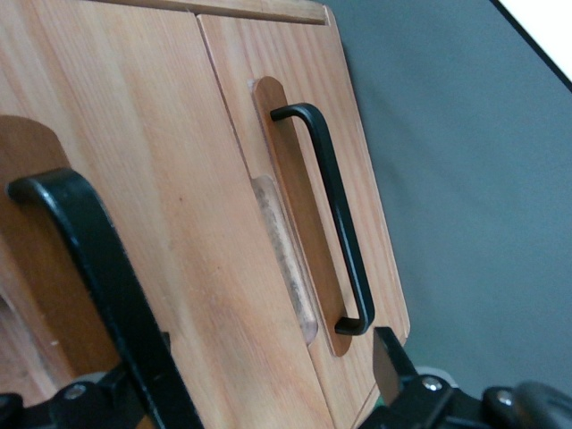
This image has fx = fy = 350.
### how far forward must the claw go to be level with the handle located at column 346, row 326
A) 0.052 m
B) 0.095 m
B

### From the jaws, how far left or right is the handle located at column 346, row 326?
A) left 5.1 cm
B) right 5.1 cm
B

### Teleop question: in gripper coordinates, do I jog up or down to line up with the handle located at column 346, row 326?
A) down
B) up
A

